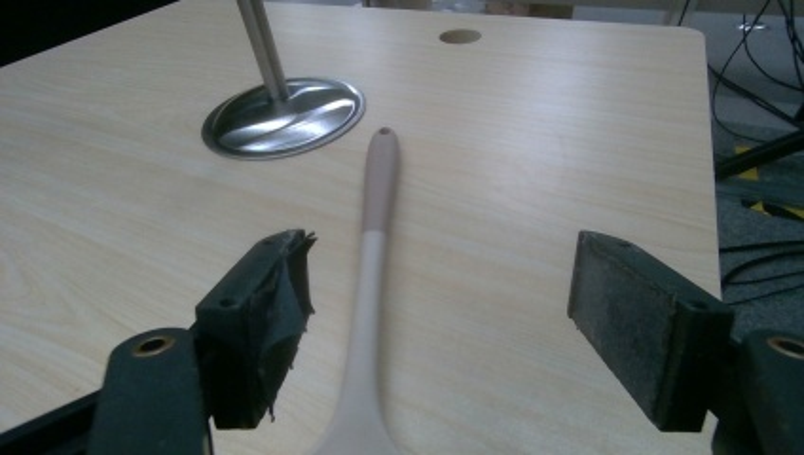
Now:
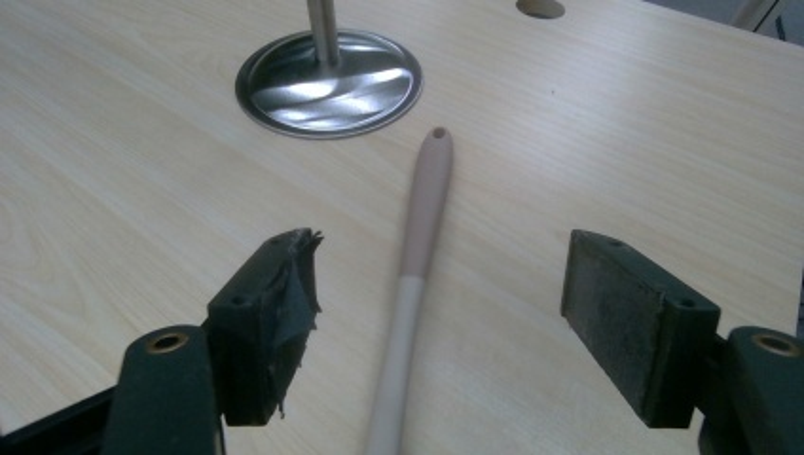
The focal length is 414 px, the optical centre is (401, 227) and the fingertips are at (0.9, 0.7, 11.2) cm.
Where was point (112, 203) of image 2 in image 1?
[97, 236]
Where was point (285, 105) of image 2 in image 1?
[247, 139]
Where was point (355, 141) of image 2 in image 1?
[311, 154]
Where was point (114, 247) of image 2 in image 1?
[101, 268]
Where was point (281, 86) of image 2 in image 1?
[243, 127]
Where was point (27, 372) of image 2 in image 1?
[21, 380]
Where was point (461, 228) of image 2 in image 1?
[416, 200]
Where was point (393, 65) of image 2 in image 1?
[338, 97]
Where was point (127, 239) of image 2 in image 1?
[113, 261]
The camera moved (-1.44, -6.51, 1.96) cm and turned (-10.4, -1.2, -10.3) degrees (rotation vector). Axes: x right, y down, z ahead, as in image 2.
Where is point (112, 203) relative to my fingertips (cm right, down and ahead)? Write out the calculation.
In image 1: (97, 236)
Lens distortion: small
Without the rotation = (97, 236) rotated by (10.4, 1.2, 10.3) degrees = (113, 106)
Parallax in y = 106 − 203 = -97 px
Pixels from centre = 106 − 227 = -121 px
Depth = (focal length × move down − pixels from centre × move ahead) ÷ parallax = (414 × (-6.51) − (-121) × 1.96) ÷ (-97) = (-2695.14 − (-237.16)) ÷ (-97) = -2457.98 ÷ (-97) = 25.3 cm
Right of the camera ≈ -17.8 cm
Down from the camera ≈ -1.4 cm
From the fingertips = (right, down, depth) − fingertips = (-17.8, -1.4, 25.3) − (0.9, 0.7, 11.2) = (-18.7, -2.1, 14.1) cm
Would the fingertips close on that exact spot? no
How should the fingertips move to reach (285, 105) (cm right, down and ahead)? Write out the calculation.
In image 1: (247, 139)
Lens distortion: small
Without the rotation = (247, 139) rotated by (10.4, 1.2, 10.3) degrees = (273, 30)
Parallax in y = 30 − 105 = -75 px
Pixels from centre = 30 − 227 = -197 px
Depth = (focal length × move down − pixels from centre × move ahead) ÷ parallax = (414 × (-6.51) − (-197) × 1.96) ÷ (-75) = (-2695.14 − (-386.12)) ÷ (-75) = -2309.02 ÷ (-75) = 30.8 cm
Right of the camera = (x − centre x) × depth ÷ focal length = (285 − 401) × 30.8 ÷ 414 = -8.6 cm
Down from the camera = (y − centre y) × depth ÷ focal length = (105 − 227) × 30.8 ÷ 414 = -9.1 cm
From the fingertips = (right, down, depth) − fingertips = (-8.6, -9.1, 30.8) − (0.9, 0.7, 11.2) = (-9.5, -9.8, 19.6) cm
Would the fingertips close on that exact spot? no
